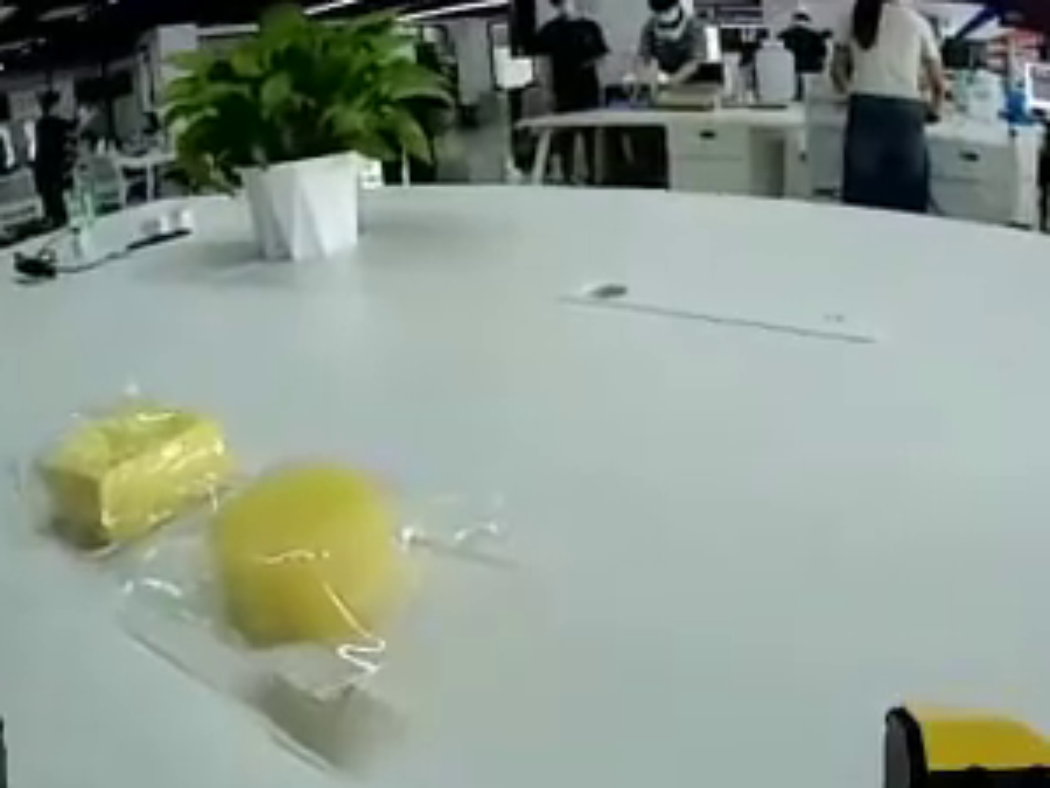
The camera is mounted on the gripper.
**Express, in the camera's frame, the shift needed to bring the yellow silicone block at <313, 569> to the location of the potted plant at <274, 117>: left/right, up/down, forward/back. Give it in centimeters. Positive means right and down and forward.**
[-15.2, -39.5, 54.0]

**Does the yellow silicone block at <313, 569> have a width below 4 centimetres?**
nope

